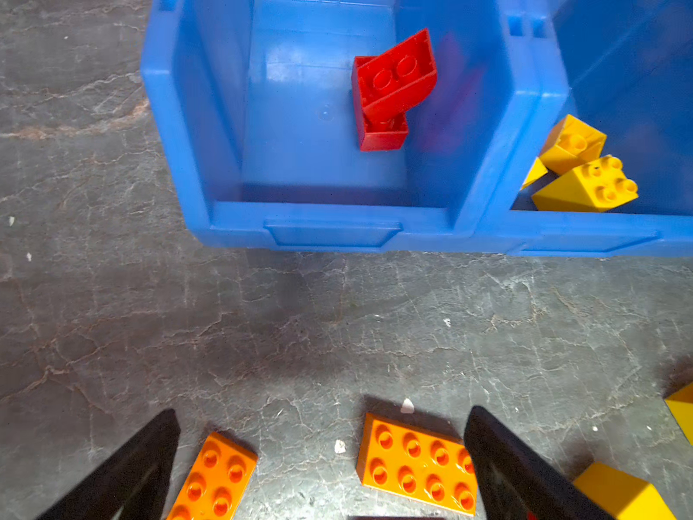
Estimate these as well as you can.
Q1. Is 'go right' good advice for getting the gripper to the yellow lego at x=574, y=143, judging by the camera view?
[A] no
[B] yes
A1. [B]

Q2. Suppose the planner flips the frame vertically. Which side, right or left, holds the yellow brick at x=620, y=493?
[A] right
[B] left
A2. [A]

